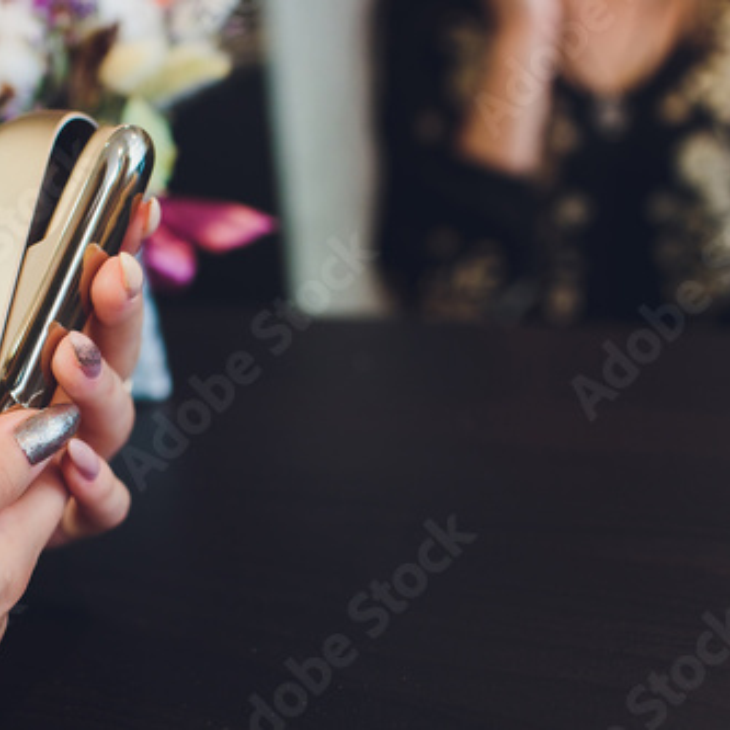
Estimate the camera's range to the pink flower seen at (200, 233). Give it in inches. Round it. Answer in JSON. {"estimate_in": 22}
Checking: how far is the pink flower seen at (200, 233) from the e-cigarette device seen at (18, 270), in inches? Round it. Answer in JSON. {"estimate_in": 6}
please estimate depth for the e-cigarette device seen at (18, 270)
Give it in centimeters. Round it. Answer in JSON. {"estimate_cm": 41}
